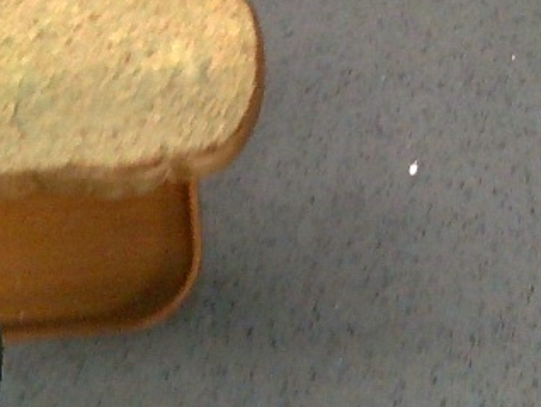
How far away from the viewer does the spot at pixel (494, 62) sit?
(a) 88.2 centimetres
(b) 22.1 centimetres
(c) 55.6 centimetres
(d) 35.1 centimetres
d
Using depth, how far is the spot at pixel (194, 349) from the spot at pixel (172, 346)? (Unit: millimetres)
9 millimetres
